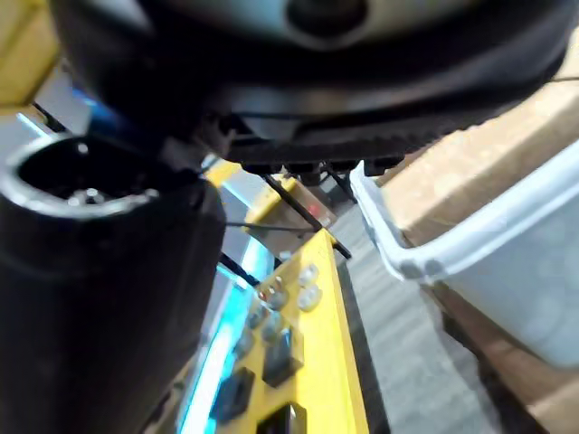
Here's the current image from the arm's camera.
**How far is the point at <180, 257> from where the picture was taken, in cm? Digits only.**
6.8

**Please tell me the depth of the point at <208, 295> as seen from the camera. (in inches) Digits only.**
3.5

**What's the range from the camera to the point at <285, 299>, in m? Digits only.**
1.122

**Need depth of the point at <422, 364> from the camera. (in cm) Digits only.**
79.0

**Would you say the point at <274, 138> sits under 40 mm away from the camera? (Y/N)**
N

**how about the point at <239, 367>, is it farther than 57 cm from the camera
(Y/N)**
Y

